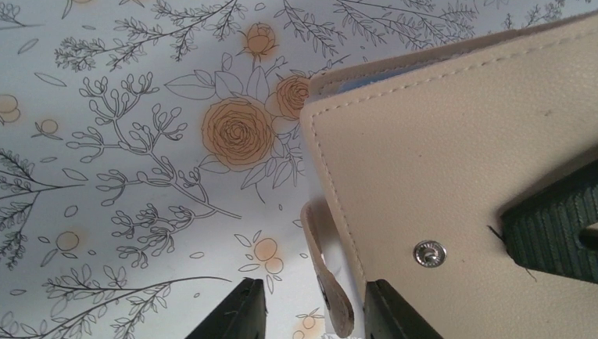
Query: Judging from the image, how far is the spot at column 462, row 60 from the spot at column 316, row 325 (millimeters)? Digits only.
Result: 156
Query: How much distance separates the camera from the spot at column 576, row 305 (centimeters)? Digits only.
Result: 8.6
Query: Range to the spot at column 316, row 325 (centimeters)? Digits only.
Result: 18.3
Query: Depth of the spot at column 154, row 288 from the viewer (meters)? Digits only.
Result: 0.166
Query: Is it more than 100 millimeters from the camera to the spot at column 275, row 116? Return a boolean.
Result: true
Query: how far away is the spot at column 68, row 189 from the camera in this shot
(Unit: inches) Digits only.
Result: 6.4
